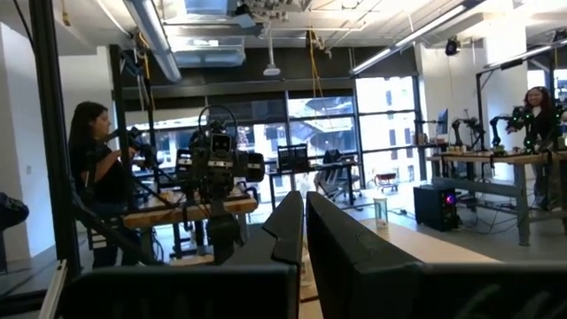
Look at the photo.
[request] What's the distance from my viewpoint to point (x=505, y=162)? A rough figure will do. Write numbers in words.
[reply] nine feet
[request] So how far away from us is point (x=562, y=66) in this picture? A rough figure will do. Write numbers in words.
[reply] eleven feet
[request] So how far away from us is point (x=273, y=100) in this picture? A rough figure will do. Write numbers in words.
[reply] sixteen feet
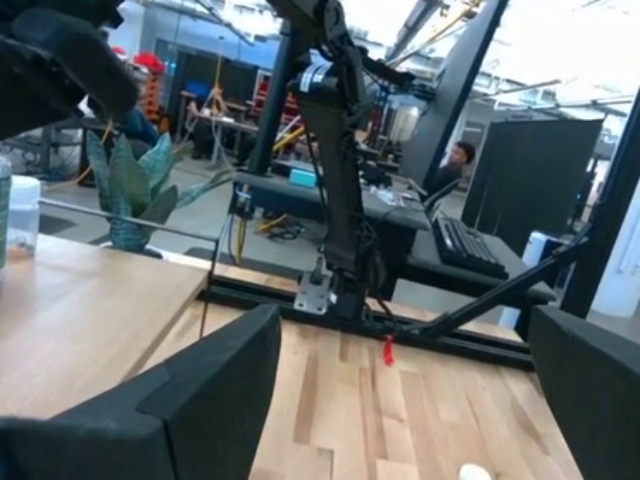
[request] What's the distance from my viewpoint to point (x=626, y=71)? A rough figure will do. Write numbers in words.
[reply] thirteen feet
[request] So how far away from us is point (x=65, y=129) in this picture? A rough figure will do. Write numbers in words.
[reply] fourteen feet
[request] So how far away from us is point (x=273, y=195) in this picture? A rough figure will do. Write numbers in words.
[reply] three feet
